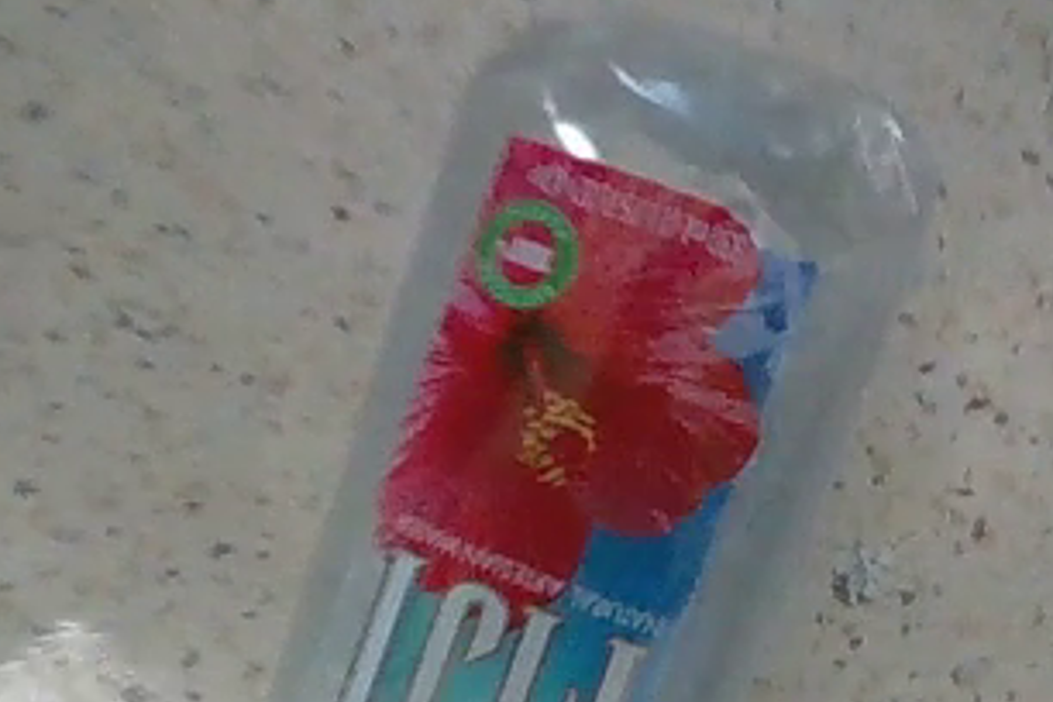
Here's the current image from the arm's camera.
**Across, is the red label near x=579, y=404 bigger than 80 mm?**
no

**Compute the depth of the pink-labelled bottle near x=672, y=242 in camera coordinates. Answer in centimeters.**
Looks like 15.5 cm.

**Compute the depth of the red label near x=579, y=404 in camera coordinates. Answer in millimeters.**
Close to 155 mm.

